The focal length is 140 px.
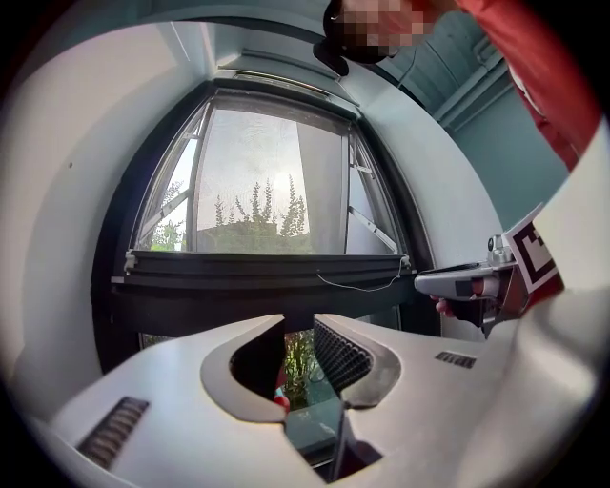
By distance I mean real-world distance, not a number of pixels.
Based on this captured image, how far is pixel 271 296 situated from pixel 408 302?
1.268 ft

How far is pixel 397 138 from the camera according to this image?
0.439m

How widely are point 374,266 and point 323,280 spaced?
0.449 feet

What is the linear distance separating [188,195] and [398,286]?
28.57 inches

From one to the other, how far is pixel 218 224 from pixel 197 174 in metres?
0.209

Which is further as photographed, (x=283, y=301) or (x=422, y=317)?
(x=422, y=317)

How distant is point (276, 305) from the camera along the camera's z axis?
0.223 m

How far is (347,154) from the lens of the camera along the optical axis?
0.641 m

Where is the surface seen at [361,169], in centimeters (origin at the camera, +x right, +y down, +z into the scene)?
(26.8, -34.4, 59.1)

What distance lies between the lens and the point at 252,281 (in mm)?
216

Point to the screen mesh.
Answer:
(266, 181)

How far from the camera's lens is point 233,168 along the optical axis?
0.509 metres

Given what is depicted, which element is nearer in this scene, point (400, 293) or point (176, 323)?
point (176, 323)

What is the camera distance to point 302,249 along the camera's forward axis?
25.73 inches

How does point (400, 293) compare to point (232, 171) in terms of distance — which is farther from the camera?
point (232, 171)

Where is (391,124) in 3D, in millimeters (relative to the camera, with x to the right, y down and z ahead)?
(375, -510, 451)

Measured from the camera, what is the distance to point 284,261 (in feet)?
0.798

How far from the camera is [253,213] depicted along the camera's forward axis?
0.559 m
